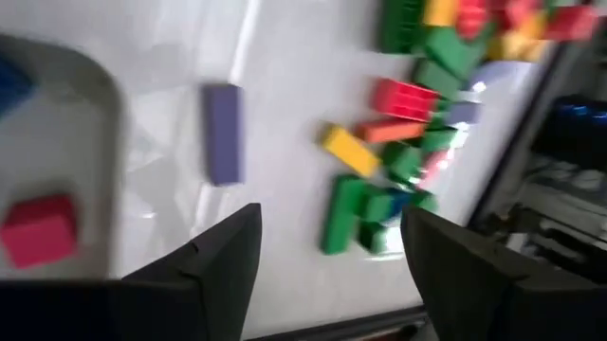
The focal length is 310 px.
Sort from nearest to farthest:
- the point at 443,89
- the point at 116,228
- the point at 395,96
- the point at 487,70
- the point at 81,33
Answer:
the point at 81,33 → the point at 116,228 → the point at 395,96 → the point at 443,89 → the point at 487,70

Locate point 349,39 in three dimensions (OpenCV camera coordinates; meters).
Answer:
(0.041, -0.115, 0.268)

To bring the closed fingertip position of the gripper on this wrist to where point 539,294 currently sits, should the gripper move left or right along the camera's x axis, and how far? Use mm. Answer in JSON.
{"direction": "right", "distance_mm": 32}

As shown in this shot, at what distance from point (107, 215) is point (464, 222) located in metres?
0.50

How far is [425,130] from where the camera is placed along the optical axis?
1.088ft

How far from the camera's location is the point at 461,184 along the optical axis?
456 mm

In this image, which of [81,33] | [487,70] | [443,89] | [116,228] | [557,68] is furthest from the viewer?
[557,68]

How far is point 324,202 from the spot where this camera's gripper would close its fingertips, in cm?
21.6

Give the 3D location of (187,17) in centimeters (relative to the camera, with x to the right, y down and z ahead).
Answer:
(-7.5, -10.0, 20.0)

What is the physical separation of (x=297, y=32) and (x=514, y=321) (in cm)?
23.3

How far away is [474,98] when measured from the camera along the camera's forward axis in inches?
15.57

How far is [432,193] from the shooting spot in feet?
1.25

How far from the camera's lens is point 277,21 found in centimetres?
23.1

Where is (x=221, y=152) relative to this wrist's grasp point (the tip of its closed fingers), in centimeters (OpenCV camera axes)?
(-7.2, -3.2, 12.2)

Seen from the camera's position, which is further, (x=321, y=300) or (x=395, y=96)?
(x=321, y=300)

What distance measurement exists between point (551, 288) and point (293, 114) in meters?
0.23

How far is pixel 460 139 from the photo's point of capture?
16.25 inches

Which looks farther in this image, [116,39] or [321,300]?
[321,300]

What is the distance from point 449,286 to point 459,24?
0.31 metres

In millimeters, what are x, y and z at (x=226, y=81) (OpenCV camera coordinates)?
(-57, -66, 228)

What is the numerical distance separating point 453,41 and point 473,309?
0.31 m

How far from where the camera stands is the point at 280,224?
12.00 inches

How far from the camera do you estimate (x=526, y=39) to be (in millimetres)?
355

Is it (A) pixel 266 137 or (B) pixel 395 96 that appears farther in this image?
(B) pixel 395 96

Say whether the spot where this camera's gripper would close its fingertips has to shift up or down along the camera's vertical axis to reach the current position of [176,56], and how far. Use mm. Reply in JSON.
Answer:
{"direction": "up", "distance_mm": 95}

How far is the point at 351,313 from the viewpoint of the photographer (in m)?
0.43

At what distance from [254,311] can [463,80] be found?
0.34 metres
